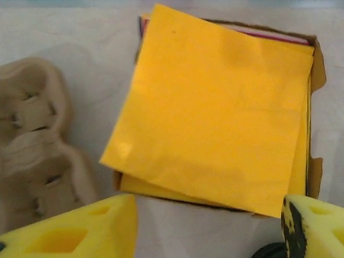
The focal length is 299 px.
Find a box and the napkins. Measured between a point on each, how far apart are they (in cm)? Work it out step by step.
Box: pixel (317, 75), depth: about 35.0 cm
Napkins: pixel (215, 120), depth: about 34.1 cm
Difference across the image: about 13.2 cm
Depth difference = 35.0 - 34.1 = 0.9 cm
Total distance = sqrt(difference across the image^2 + depth difference^2) = sqrt(13.2^2 + 0.9^2) = 13.2 cm
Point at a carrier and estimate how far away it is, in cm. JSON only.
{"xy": [26, 134], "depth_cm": 31.4}
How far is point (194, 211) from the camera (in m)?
0.347
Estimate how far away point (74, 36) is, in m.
0.419
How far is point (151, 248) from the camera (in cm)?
33.5
